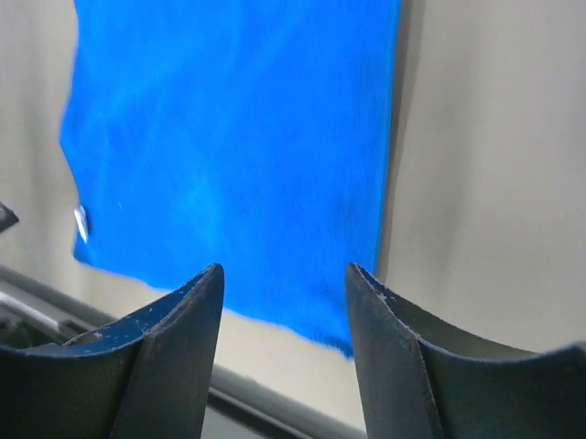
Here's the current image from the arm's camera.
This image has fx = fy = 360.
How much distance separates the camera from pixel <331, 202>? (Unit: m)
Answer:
Approx. 0.209 meters
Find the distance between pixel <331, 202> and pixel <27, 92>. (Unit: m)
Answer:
Approx. 0.377 meters
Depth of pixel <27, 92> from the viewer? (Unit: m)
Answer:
Approx. 0.382 meters
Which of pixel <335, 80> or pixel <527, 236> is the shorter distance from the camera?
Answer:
Pixel <527, 236>
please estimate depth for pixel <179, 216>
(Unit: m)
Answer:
Approx. 0.278 meters
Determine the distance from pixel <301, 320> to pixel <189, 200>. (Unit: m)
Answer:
Approx. 0.122 meters
